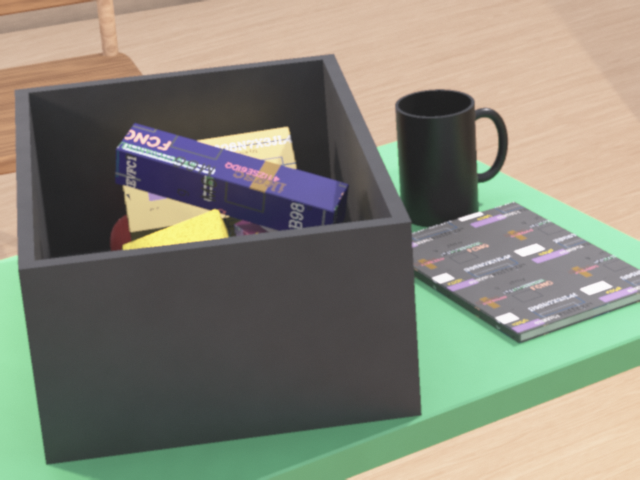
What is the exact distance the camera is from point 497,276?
1.827 meters

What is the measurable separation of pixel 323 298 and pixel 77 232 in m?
0.440

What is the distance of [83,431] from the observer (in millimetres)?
1590

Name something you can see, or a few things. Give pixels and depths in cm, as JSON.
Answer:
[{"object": "box", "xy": [227, 181], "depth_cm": 169.3}, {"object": "book", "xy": [522, 271], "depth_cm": 183.3}]

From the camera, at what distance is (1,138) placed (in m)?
3.231

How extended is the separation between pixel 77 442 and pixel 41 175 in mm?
394

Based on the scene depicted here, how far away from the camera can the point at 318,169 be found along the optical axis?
1.951m

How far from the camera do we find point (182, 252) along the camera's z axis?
1.540m

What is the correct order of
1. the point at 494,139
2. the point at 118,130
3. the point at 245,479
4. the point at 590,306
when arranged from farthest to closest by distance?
the point at 494,139
the point at 118,130
the point at 590,306
the point at 245,479

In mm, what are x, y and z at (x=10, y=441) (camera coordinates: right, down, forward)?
(-248, 162, 1635)

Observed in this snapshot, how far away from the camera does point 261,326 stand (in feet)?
5.168

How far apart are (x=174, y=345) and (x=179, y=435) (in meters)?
0.080

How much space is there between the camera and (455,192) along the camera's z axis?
6.368ft

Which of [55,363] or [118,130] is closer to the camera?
[55,363]

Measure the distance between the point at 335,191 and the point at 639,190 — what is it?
239.9cm

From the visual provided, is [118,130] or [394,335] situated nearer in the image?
[394,335]

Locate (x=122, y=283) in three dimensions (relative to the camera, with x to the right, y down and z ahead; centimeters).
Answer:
(-15.0, 3.3, 154.4)

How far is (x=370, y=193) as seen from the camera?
5.509 feet
